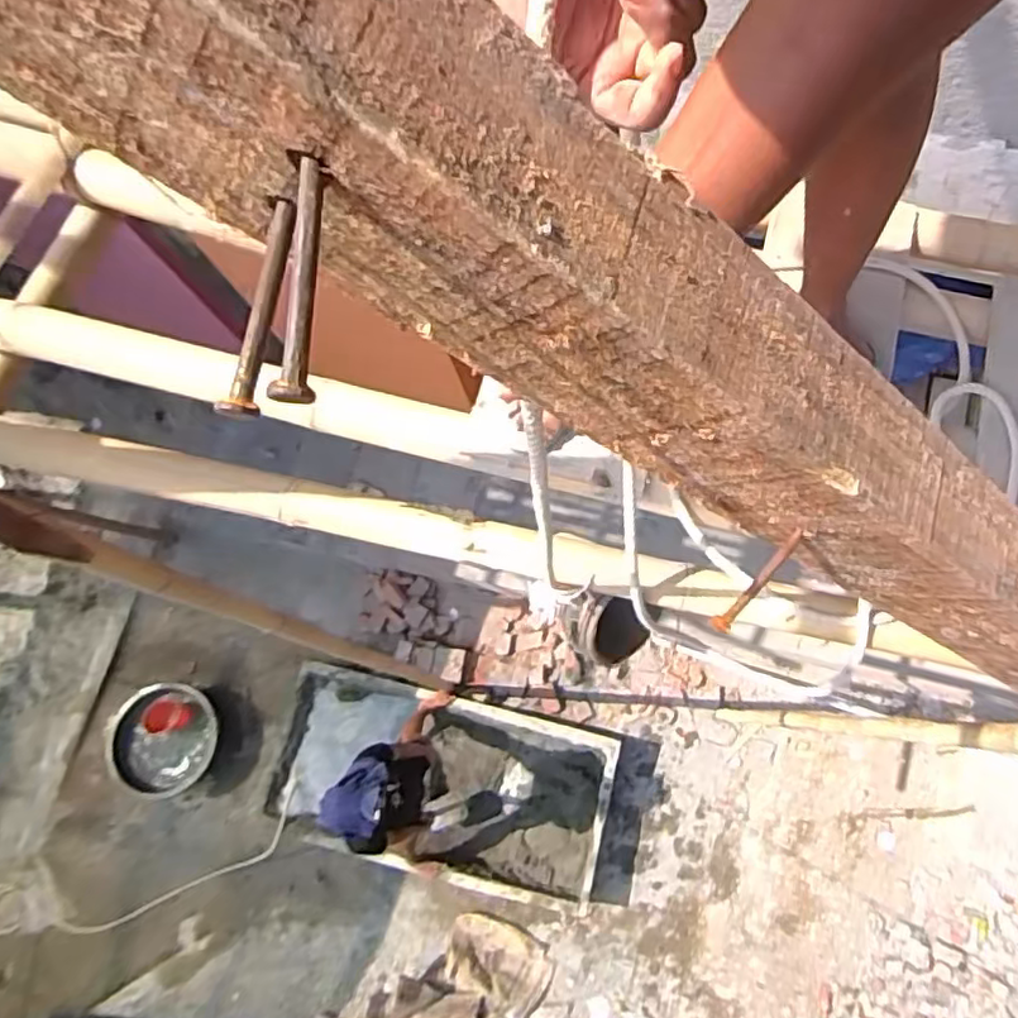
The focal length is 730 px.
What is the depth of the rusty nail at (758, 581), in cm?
24.4
